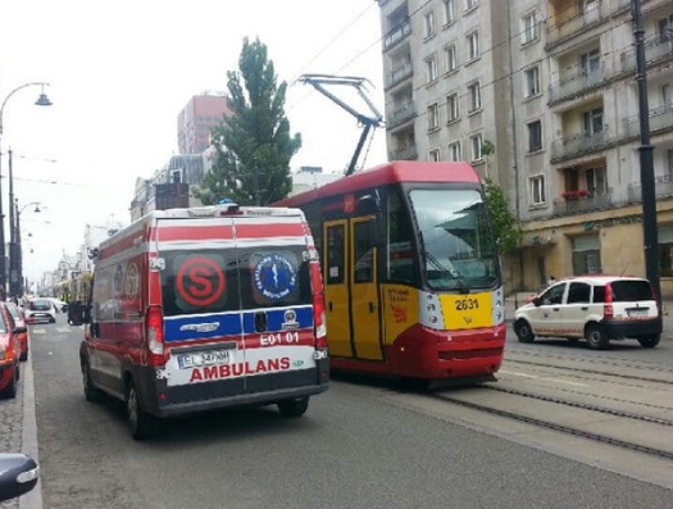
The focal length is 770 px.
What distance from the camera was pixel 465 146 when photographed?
4490 cm

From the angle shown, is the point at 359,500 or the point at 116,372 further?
the point at 116,372

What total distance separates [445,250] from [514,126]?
3291 centimetres

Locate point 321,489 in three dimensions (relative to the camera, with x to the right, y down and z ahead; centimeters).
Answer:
(-13, 191, 624)

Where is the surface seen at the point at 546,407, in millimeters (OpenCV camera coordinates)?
(2627, 1907, 9627)

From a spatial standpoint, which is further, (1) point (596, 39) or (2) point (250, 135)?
(2) point (250, 135)

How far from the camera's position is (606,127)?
35.6 metres

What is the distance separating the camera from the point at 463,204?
11407 mm

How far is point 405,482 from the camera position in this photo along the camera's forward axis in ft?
20.6

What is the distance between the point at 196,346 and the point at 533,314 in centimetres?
1331

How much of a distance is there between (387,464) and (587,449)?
1936 mm

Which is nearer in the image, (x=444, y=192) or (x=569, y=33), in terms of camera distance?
(x=444, y=192)

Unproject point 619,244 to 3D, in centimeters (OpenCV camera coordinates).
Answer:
(1273, -46, 3474)

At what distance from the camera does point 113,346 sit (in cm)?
965

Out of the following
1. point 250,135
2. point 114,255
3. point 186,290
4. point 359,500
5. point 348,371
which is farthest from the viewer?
point 250,135

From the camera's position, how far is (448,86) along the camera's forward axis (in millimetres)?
46613

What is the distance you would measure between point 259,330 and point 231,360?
0.48 m

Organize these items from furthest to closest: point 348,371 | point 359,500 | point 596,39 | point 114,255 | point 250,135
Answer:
point 250,135, point 596,39, point 348,371, point 114,255, point 359,500

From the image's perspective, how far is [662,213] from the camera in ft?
107

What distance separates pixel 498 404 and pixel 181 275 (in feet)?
14.6

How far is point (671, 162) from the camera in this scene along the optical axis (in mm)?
33214

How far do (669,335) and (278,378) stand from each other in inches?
582

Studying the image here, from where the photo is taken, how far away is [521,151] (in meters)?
41.7
